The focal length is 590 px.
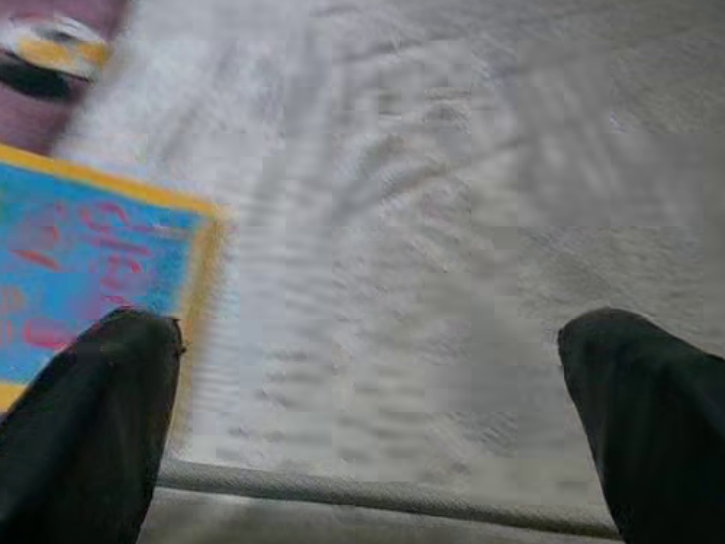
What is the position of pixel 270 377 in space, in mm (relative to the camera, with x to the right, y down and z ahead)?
(-46, 53, 292)

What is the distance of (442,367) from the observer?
32.0cm

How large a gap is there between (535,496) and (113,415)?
0.822 ft

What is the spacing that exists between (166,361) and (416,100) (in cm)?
49.8

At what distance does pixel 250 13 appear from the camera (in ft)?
2.047

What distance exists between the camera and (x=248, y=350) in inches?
11.88

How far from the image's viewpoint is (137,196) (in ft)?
1.133

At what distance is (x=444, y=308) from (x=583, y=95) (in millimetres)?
405

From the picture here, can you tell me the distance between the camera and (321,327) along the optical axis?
0.324 m

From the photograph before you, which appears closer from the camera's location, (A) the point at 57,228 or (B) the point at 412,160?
(A) the point at 57,228

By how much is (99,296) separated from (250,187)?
14.4 cm

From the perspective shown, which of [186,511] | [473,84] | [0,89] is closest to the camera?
[186,511]

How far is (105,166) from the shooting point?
0.386 m

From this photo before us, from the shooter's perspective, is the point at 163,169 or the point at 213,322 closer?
the point at 213,322

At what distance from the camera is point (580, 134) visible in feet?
1.881

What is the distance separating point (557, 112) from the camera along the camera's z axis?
600 mm

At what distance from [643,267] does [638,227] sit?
5.3 centimetres

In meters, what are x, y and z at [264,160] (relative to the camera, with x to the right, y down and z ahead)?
(-0.072, -0.081, 0.430)

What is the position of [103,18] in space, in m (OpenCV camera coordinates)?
(-0.228, -0.223, 0.515)

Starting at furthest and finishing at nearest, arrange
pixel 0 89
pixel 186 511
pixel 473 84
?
pixel 473 84 > pixel 0 89 > pixel 186 511

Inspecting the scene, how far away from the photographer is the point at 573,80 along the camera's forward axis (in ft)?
2.207

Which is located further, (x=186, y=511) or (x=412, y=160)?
(x=412, y=160)
